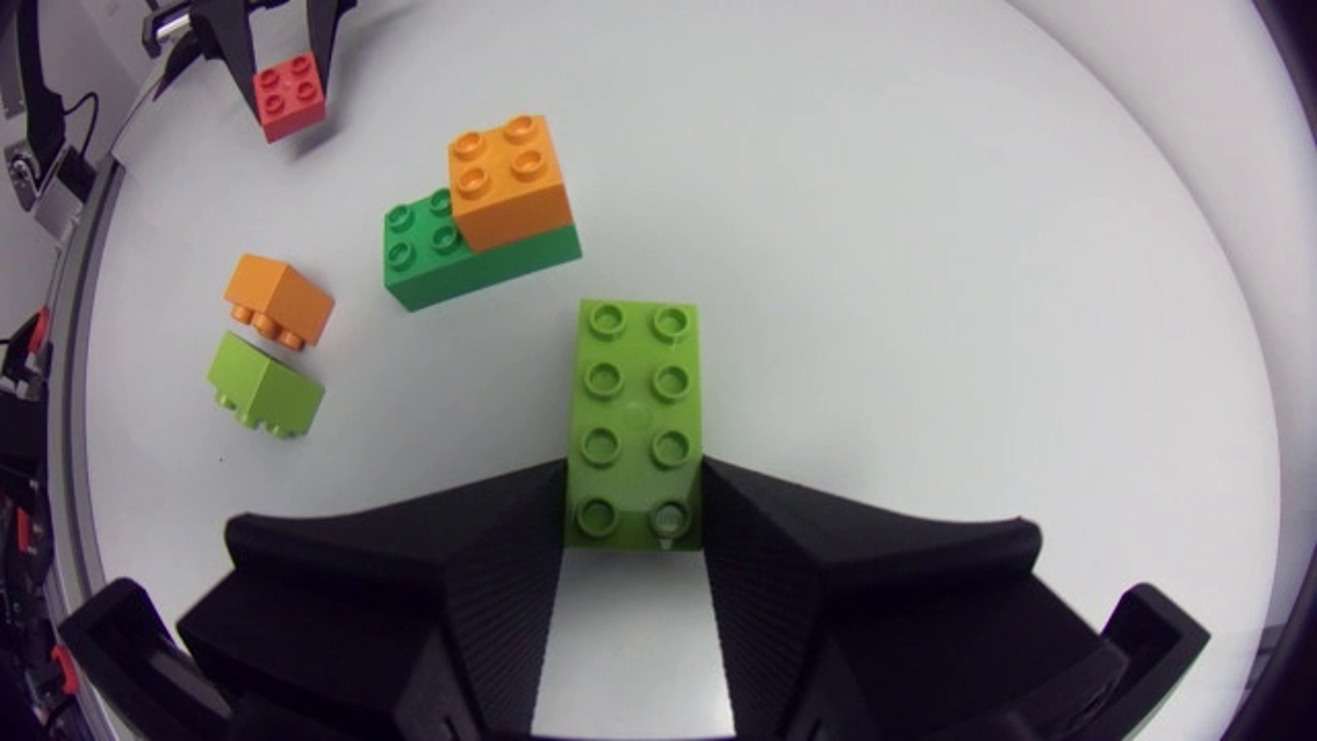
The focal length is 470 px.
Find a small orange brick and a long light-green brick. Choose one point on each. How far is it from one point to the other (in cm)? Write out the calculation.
Small orange brick: at (278, 301), depth ≈ 12.1 cm
Long light-green brick: at (636, 418), depth ≈ 11.5 cm
Offset in the image plane ≈ 12.3 cm
Depth offset = 12.1 - 11.5 = 0.6 cm
Straight-line distance = √(offset in the image plane² + depth offset²) = √(12.3² + 0.6²) = 12.3 cm
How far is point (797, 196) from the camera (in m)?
0.16
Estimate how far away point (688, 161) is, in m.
0.17
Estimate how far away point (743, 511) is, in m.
0.07
